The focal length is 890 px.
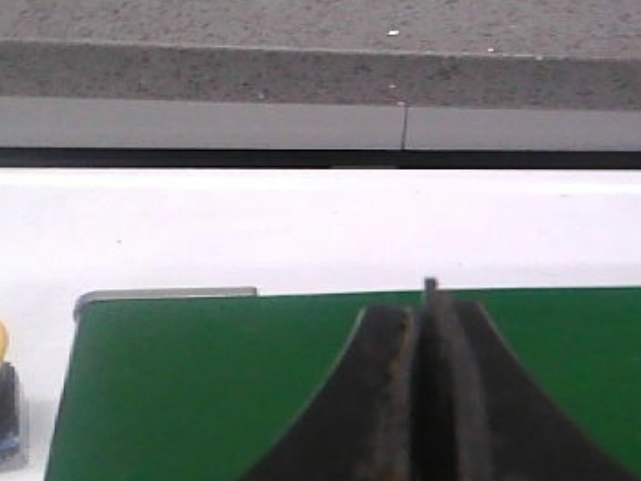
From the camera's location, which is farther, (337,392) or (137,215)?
(137,215)

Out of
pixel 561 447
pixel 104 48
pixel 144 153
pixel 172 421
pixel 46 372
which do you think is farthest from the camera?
pixel 144 153

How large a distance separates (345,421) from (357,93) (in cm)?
45.8

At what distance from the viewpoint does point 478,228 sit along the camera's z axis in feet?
1.779

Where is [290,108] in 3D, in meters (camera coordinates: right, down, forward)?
(-0.018, -0.080, 0.543)

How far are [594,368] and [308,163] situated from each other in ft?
0.836

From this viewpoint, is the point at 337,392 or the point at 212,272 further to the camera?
the point at 212,272

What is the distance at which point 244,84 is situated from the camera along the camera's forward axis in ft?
1.725

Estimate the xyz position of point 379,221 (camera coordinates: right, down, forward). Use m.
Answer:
(0.036, -0.012, 0.546)

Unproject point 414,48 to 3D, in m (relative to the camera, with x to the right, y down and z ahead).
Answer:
(0.054, -0.112, 0.510)

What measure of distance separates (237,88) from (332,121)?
6.3 centimetres

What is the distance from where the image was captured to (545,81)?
0.520 m

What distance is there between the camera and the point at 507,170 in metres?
0.581

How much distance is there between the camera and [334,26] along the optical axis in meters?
0.522

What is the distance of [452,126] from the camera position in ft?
1.822

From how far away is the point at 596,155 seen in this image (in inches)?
22.78

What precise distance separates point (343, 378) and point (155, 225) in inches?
18.01

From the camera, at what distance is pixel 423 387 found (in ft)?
0.385

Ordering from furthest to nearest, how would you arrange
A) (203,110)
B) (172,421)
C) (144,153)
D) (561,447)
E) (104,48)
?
(144,153) > (203,110) > (104,48) > (172,421) > (561,447)

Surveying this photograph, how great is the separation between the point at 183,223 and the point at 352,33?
150 millimetres

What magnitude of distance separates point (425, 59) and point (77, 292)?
231 mm

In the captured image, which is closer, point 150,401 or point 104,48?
point 150,401

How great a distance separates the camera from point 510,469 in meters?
0.075
